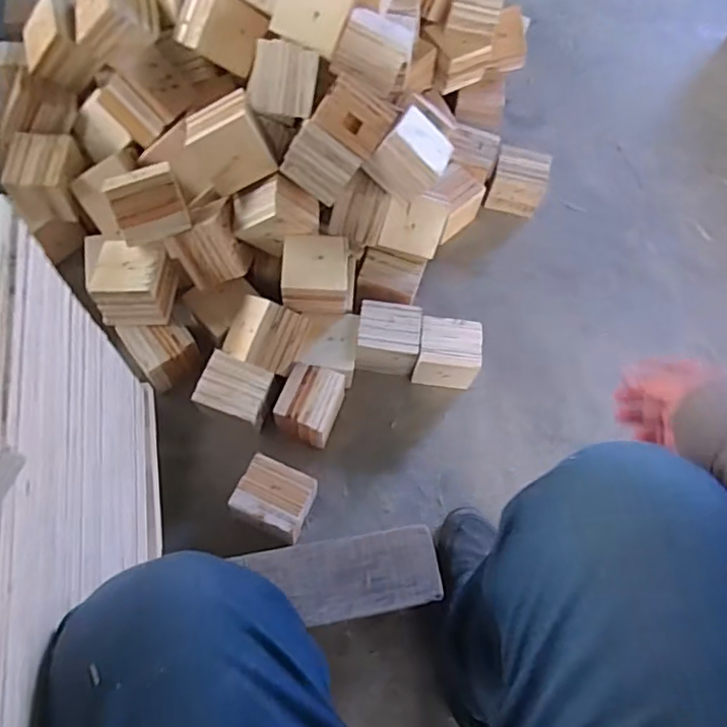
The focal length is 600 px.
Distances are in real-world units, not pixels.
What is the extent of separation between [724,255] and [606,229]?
0.233 metres

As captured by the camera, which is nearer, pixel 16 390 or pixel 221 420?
pixel 16 390

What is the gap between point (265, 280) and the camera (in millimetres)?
962

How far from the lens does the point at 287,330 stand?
871 mm

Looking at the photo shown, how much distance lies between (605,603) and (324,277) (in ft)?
1.938

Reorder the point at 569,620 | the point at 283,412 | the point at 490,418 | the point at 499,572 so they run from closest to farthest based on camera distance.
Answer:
the point at 569,620 < the point at 499,572 < the point at 283,412 < the point at 490,418

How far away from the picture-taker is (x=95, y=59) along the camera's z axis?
3.093 feet

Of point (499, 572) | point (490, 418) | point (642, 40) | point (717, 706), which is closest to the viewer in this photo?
point (717, 706)

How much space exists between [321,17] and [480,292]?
501mm

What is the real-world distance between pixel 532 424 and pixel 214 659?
2.249 feet

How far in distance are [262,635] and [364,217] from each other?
0.652 m

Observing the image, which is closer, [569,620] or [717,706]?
[717,706]

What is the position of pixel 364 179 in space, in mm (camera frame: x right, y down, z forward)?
(1, -273, 881)

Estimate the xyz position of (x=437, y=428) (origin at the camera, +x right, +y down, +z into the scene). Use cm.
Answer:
(11.8, 10.4, 95.4)

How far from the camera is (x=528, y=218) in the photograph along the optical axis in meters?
1.127

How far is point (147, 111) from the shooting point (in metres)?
0.895

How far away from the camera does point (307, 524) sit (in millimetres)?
871

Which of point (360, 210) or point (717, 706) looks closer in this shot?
point (717, 706)

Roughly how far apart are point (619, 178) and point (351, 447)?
2.558 ft

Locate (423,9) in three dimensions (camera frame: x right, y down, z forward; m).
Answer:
(0.110, -0.646, 1.079)

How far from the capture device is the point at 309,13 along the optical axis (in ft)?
2.633

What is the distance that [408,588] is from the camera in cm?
75.2

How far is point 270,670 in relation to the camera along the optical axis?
15.92 inches
